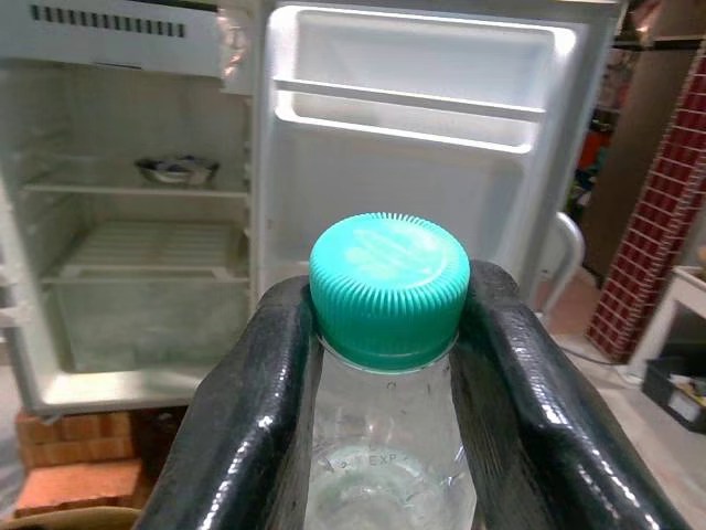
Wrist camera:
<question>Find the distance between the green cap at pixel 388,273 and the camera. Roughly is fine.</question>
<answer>8 cm</answer>
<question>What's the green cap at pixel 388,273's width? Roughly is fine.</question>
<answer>3 cm</answer>
